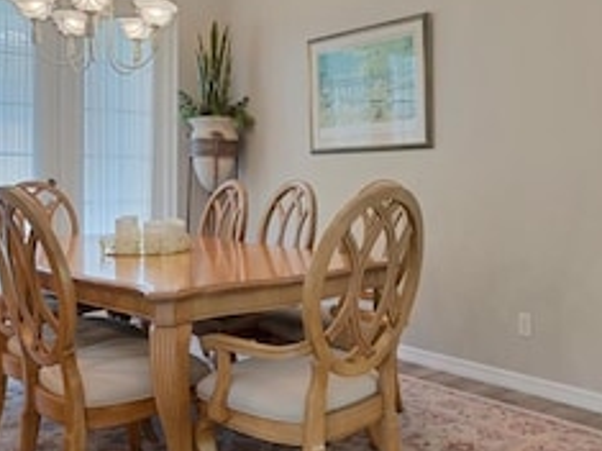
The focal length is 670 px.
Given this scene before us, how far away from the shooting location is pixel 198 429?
82.2 inches

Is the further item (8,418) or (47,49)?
(47,49)

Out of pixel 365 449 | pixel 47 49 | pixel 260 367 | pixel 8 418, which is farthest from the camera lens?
pixel 47 49

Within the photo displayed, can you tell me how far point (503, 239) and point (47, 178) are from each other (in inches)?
115

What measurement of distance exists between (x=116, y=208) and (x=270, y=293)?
297cm

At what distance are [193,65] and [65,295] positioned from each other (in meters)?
3.39

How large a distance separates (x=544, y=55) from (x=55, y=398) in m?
2.54

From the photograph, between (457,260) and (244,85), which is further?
(244,85)

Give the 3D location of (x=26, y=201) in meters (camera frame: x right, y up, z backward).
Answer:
(-0.77, 0.08, -1.99)

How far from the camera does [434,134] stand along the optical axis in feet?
12.1

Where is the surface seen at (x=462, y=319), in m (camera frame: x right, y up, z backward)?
(0.90, -0.50, -3.64)

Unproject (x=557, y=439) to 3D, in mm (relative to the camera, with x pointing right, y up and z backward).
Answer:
(1042, -853, -2675)

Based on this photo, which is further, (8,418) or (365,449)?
(8,418)

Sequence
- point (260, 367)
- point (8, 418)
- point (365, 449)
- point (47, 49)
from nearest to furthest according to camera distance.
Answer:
point (260, 367)
point (365, 449)
point (8, 418)
point (47, 49)

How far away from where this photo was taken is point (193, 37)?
198 inches

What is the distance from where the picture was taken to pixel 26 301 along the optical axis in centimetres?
213

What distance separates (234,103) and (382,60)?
58.9 inches

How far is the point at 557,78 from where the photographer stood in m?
3.07

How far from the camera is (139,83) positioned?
4.92 metres

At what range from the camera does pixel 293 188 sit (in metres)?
3.42

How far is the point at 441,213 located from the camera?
3700 millimetres

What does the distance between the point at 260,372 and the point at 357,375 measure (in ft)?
0.98

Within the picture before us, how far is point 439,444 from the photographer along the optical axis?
2.65m
